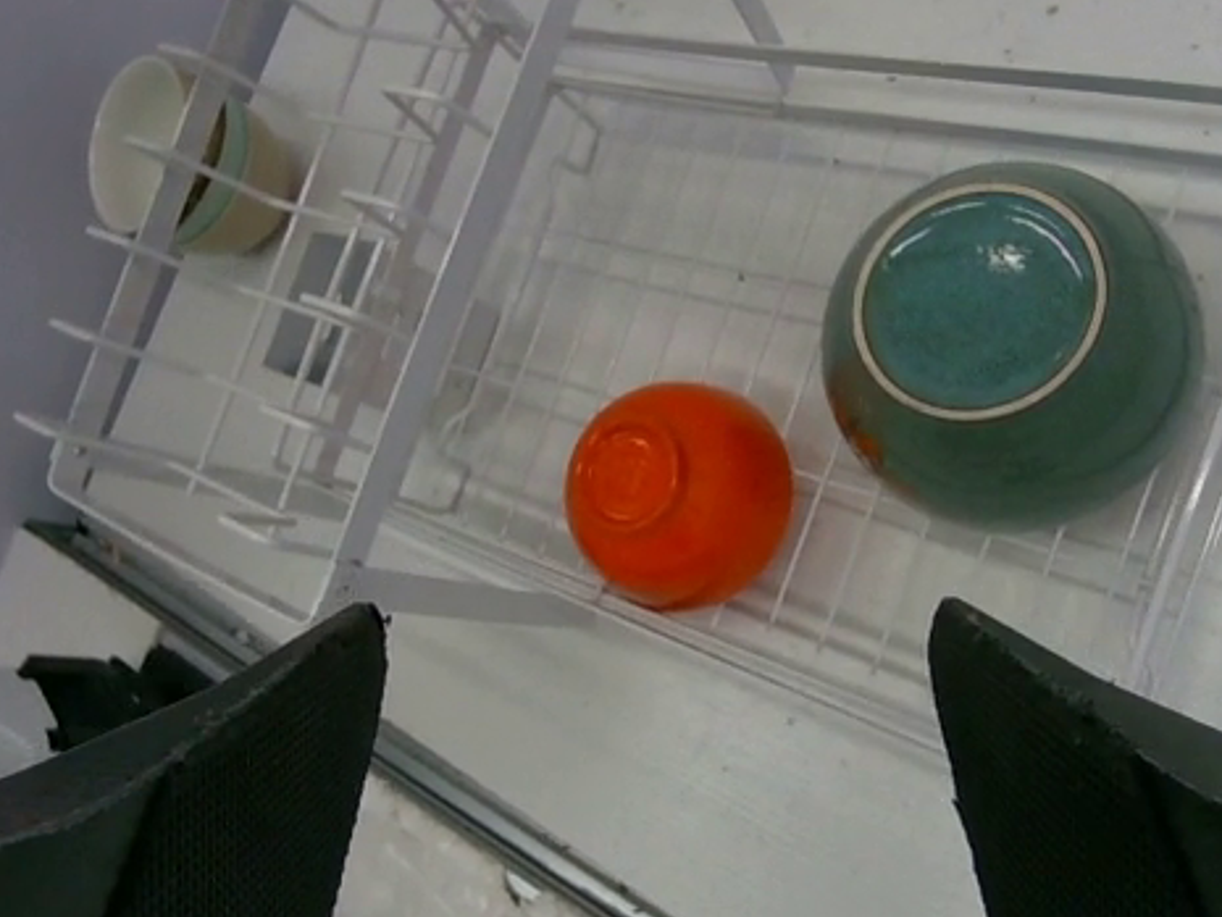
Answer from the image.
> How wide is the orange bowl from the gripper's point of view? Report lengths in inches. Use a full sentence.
Width-wise, the orange bowl comes in at 4.1 inches.
